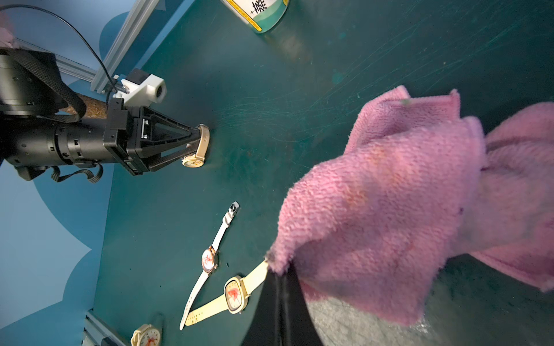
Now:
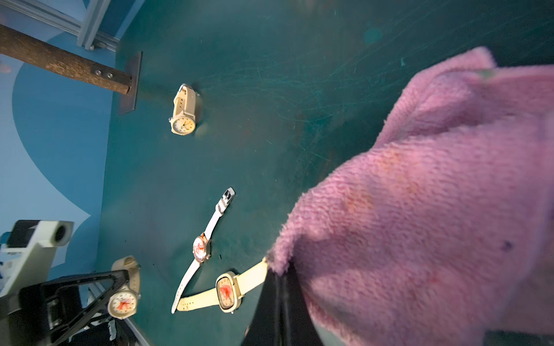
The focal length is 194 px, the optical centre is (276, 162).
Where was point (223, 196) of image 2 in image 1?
[229, 209]
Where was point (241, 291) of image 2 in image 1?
[248, 291]
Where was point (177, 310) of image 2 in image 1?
[185, 325]
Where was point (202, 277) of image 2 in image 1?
[210, 287]
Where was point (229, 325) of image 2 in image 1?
[237, 327]
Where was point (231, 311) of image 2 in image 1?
[239, 312]
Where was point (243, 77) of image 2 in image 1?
[243, 111]
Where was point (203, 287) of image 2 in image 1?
[211, 296]
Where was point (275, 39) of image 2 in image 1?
[268, 82]
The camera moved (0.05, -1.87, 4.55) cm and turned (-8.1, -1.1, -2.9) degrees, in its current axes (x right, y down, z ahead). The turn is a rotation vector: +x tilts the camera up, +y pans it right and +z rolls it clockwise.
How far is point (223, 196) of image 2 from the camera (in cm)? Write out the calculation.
Match in image 1: (229, 209)
Lens distortion: small
With the camera's turn undone = (229, 209) rotated by (8.1, 1.1, 2.9) degrees = (232, 178)
Shift in y = 178 - 196 = -18 px
Pixels from centre = 178 - 162 = 16 px
Depth = (focal length * move down - pixels from centre * move ahead) / shift = (194 * (-1.87) - 16 * 4.55) / (-18) = (-362.78 - 72.8) / (-18) = -435.58 / (-18) = 24.2 cm
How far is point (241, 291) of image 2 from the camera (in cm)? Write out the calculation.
Match in image 1: (248, 291)
Lens distortion: small, but non-square pixels can throw off triangulation
Depth: about 20.1 cm
